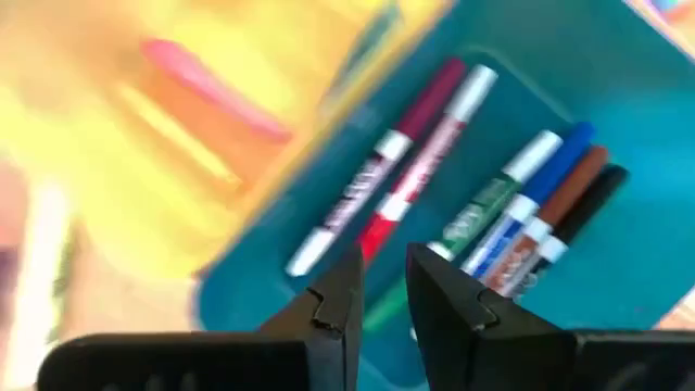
From the camera's view, which of the two is not the leftmost: the black marker at column 591, row 204 or the dark red marker at column 418, row 115?
The black marker
After turning the image 90 degrees clockwise, is the dark red marker at column 418, row 115 above or below the blue marker at column 548, row 187?
Above
